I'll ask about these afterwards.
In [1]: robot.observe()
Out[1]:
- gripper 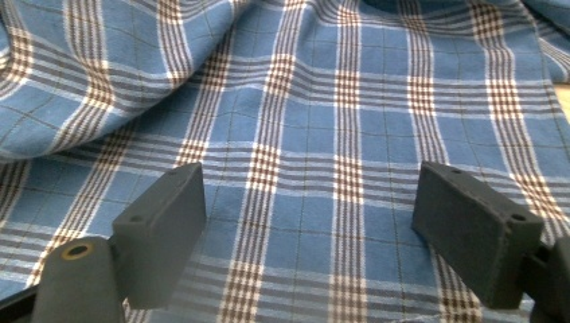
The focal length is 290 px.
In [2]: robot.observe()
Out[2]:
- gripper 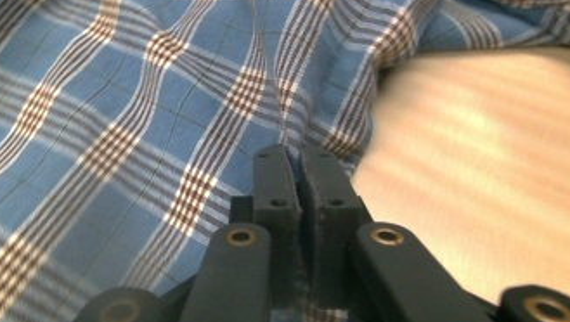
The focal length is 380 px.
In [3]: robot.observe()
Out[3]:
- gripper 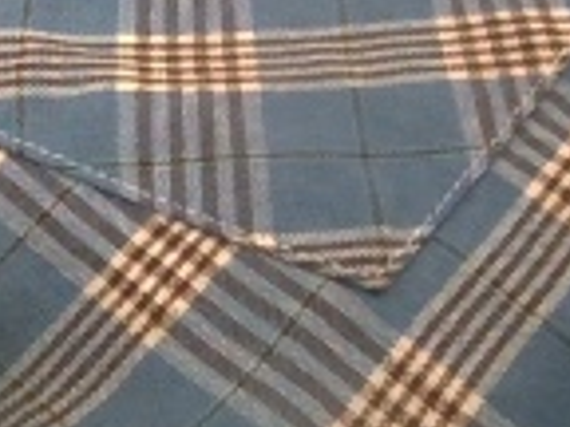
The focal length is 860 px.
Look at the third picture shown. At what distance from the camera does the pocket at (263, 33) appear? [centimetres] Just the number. 16.6
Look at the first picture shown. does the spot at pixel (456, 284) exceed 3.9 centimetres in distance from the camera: Yep.
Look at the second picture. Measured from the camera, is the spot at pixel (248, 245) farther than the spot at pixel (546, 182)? Nope.
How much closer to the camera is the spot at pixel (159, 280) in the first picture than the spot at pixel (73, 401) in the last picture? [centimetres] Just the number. 7.0
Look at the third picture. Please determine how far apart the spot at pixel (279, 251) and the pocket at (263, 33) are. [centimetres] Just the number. 4.6
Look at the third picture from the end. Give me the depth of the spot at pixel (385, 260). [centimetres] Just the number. 11.1
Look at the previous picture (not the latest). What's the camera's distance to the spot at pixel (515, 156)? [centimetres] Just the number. 16.2
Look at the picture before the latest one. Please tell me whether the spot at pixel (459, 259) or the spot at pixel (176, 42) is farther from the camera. spot at pixel (176, 42)
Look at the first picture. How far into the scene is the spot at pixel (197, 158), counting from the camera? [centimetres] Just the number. 12.2
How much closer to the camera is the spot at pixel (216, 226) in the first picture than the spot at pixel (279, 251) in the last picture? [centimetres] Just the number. 4.7
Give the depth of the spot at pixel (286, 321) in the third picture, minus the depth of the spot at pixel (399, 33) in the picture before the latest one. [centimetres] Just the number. -2.9
